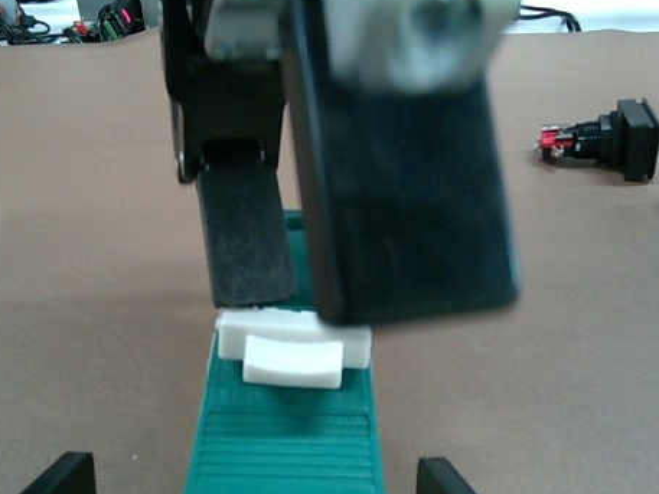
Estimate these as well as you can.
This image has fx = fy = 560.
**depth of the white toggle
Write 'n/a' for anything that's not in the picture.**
~13.2 cm

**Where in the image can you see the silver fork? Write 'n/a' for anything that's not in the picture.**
n/a

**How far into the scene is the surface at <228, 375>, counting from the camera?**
~13.8 cm

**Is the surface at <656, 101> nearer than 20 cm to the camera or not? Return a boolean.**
False

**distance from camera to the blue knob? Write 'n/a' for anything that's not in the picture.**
n/a

